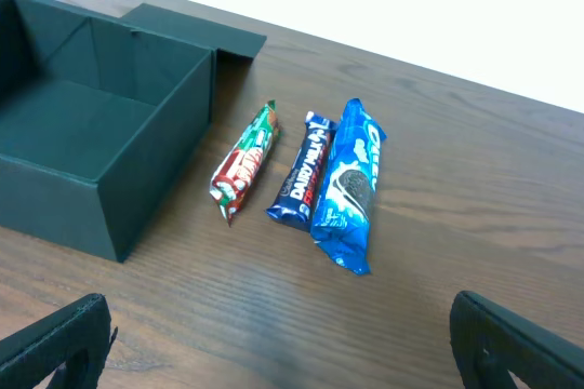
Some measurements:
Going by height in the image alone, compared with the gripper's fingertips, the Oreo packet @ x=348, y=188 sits higher.
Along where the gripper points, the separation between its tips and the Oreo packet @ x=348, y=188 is 0.18 meters.
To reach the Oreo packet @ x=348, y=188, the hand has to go right.
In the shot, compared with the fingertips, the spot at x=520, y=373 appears lower.
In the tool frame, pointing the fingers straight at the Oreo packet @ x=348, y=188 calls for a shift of 0.06 meters to the right and 0.04 meters down.
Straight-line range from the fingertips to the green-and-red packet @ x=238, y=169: 0.20 meters.
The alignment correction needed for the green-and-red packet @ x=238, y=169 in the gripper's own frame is 0.03 meters to the left and 0.03 meters down.
